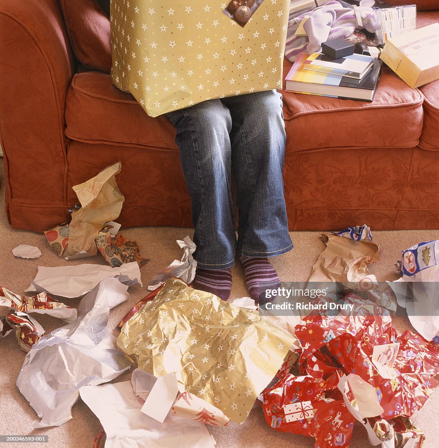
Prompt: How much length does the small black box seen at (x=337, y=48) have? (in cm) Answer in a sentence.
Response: Lengthwise, the small black box seen at (x=337, y=48) comes in at around 9 centimeters.

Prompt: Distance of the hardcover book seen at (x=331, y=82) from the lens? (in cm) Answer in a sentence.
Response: Along the camera's viewing axis, the hardcover book seen at (x=331, y=82) is 207 centimeters out.

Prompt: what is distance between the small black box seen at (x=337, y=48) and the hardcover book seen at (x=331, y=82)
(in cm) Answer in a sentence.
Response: The straight-line distance between the small black box seen at (x=337, y=48) and the hardcover book seen at (x=331, y=82) is 13 centimeters.

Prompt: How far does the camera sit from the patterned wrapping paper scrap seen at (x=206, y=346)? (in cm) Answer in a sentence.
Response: The patterned wrapping paper scrap seen at (x=206, y=346) lies at roughly 183 centimeters from the camera.

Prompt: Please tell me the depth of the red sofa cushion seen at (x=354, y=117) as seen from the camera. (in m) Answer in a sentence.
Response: Relative to the camera, the red sofa cushion seen at (x=354, y=117) sits at a depth of 2.05 meters.

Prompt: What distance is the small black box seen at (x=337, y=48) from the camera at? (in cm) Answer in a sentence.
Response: The distance from the camera to the small black box seen at (x=337, y=48) is 213 centimeters.

